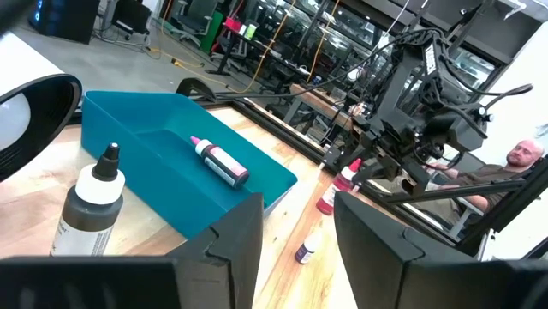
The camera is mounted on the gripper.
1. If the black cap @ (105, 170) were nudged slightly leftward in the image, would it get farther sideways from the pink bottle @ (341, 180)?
Yes
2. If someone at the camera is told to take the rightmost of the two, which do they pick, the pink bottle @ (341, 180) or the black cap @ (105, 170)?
The pink bottle
